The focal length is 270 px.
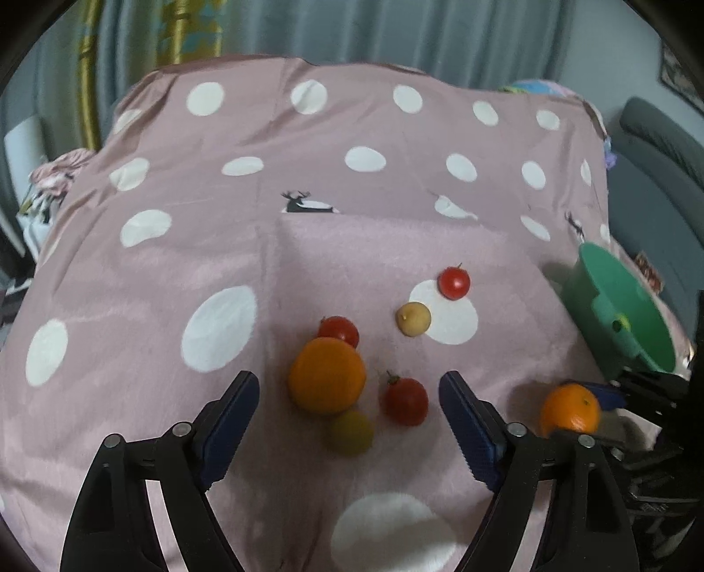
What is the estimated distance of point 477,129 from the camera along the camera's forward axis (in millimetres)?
465

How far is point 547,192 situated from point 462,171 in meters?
0.231

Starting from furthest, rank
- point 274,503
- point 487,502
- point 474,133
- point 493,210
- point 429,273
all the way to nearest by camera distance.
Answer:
point 474,133, point 493,210, point 429,273, point 487,502, point 274,503

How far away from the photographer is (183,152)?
13.65 inches

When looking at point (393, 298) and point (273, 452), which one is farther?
point (393, 298)

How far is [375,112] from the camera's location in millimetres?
427

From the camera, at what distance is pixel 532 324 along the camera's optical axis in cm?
21.8

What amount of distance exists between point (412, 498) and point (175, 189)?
0.438 m

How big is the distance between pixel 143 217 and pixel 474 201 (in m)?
0.499

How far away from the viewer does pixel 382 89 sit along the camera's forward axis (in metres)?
0.414

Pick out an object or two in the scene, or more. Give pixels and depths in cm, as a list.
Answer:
- spotted pink cloth (308,247): 23.8 cm

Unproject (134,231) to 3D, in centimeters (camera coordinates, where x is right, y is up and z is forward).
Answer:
(-25.2, 8.1, 23.7)

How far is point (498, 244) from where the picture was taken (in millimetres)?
281

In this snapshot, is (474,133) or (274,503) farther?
(474,133)

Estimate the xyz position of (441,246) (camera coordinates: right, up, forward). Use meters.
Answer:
(0.097, 0.057, 0.271)

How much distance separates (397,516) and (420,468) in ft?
0.115

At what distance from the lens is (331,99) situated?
1.310 ft

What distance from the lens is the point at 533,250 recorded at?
0.344 m
